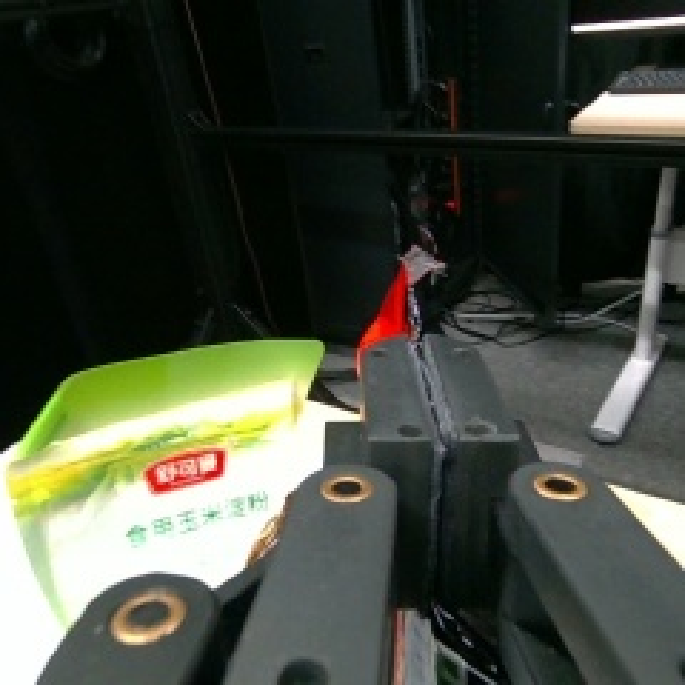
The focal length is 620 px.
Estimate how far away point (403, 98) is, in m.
1.78
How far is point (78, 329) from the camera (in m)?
1.39
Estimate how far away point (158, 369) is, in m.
0.28
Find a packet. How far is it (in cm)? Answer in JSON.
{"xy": [152, 475], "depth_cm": 29.8}
